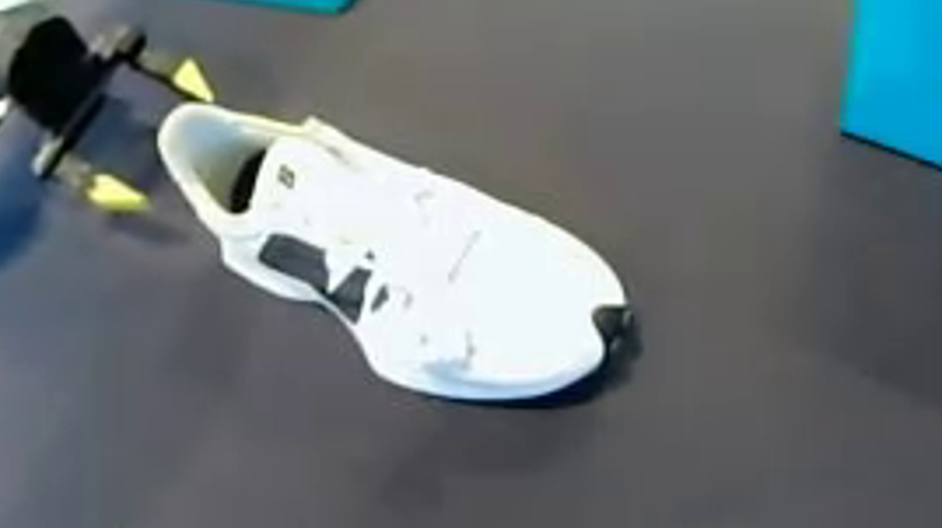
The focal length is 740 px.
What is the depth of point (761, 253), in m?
0.384
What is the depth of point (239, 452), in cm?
44.7
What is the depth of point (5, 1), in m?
0.500
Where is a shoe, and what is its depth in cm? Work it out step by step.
Position in the image: (393, 246)
Endpoints: (348, 335), (422, 168)
Span in the image = sqrt((422 - 348)^2 + (335 - 168)^2) = 183 px
True span ≈ 10.2 cm
Depth = focal length * true span / span in the image = 740 * 10.2 / 183 = 41.2 cm
